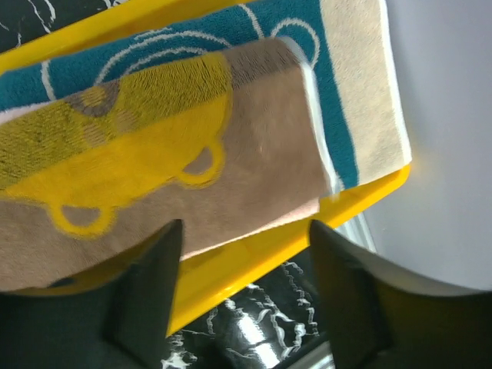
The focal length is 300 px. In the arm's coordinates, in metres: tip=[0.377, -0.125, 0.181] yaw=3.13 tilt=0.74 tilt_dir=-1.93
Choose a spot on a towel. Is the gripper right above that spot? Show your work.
Towel: pixel (342, 34)
Where the gripper would land: (216, 198)
Error right in the picture ~ 0.109 m
Error up in the picture ~ 0.122 m
Picture right, in the arm's axes = (cos(yaw), sin(yaw)) = (cos(3.13), sin(3.13)) = (-1.000, 0.012)
Picture up, in the arm's axes = (-sin(yaw), cos(yaw)) = (-0.012, -1.000)
Move = error right * picture right + error up * picture up = 0.109 * (-1.000, 0.012) + 0.122 * (-0.012, -1.000) = (-0.110, -0.121) m
New position = tip + move = (0.377, -0.125) + (-0.110, -0.121) = (0.267, -0.246) m
Length of the move = sqrt((-0.110)**2 + (-0.121)**2) = 0.164 m
Lined up (within 0.02 m)? 0.164 >= 0.02, so no
